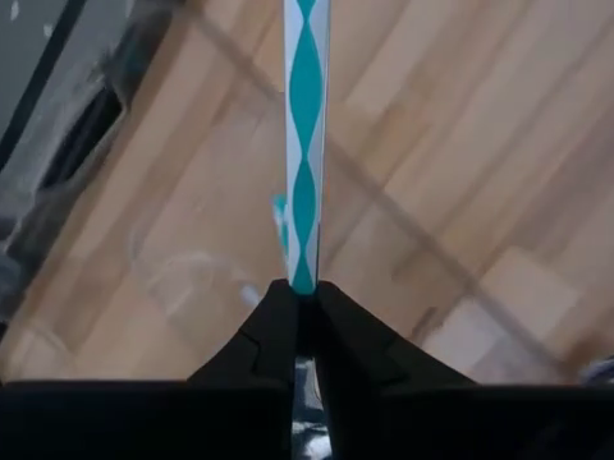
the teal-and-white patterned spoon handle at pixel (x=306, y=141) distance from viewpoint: 3.5 inches.
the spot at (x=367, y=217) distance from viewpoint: 9.2 inches.
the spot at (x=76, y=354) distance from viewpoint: 11.1 inches.
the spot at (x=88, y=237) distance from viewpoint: 10.9 inches.
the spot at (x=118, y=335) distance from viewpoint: 10.7 inches.
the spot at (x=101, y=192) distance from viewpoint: 10.7 inches.
